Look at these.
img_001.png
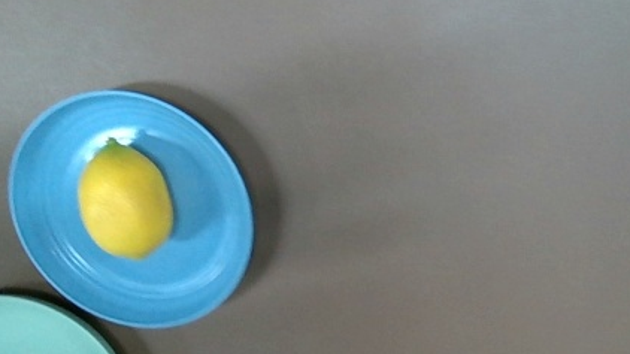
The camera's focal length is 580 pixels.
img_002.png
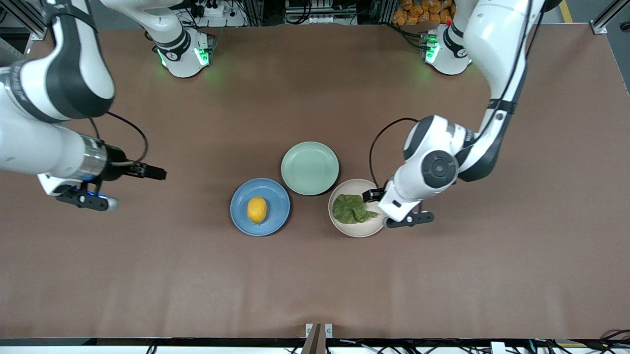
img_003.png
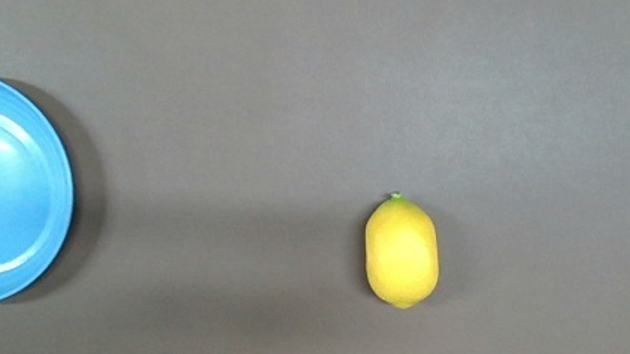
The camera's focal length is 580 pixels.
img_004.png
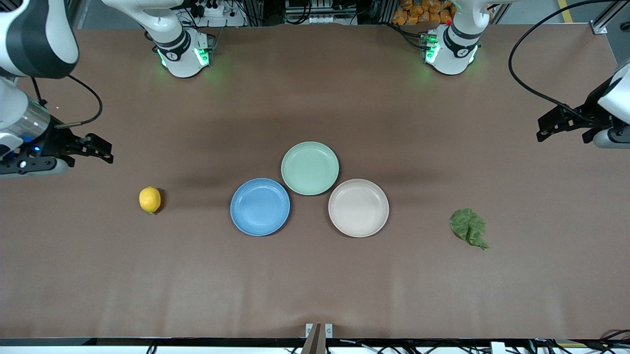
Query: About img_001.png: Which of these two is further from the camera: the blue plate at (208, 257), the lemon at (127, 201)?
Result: the blue plate
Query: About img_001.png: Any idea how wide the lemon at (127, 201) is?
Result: 7.6 cm
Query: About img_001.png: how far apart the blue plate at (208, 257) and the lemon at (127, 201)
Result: 8.8 cm
